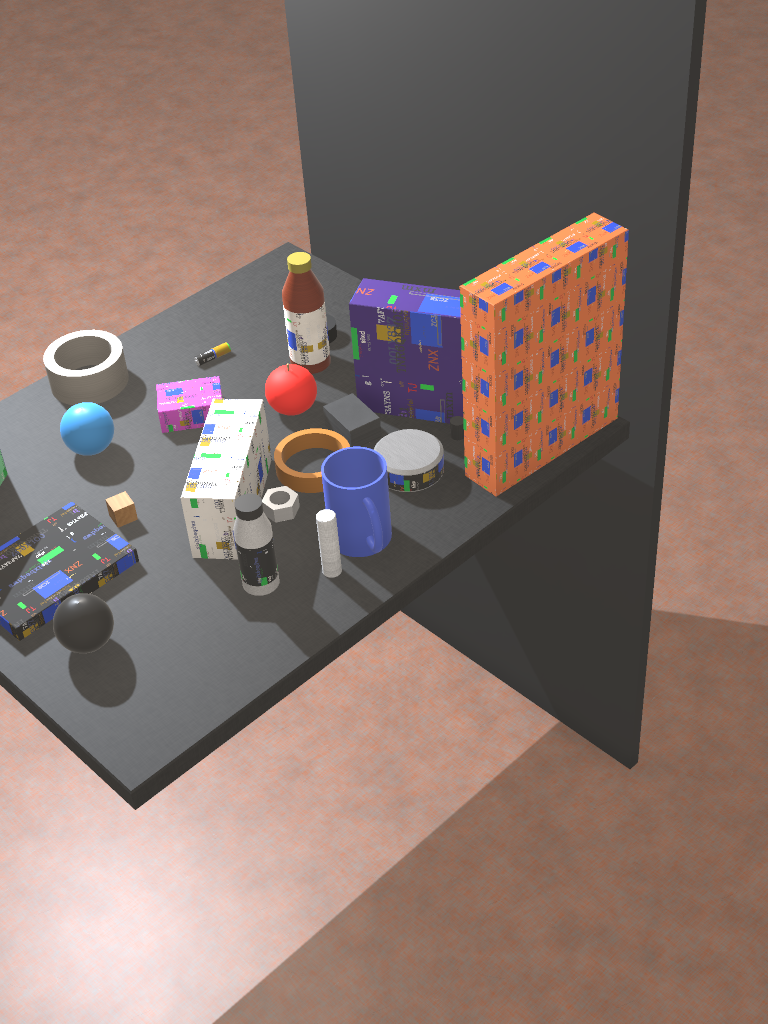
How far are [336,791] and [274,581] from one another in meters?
0.802

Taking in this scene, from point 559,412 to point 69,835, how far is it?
1.107 metres

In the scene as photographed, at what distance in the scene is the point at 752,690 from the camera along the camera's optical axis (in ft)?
8.152

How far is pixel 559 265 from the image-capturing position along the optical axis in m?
1.636

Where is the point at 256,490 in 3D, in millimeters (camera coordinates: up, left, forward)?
(26, 151, 1764)

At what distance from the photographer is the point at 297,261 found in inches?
73.97

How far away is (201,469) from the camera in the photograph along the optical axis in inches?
66.70

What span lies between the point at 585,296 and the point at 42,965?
1.264m

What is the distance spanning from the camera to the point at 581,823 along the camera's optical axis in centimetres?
230.8

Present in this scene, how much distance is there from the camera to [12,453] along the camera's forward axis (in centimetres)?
188.6

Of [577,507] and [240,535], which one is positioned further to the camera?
[577,507]

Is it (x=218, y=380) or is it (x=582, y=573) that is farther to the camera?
(x=582, y=573)

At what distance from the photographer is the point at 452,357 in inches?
71.11

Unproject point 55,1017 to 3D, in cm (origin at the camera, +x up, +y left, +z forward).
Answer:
(-71.9, 46.8, 211.5)

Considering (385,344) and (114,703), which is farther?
(385,344)

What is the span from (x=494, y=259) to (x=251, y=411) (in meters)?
0.426

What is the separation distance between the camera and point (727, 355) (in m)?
3.170
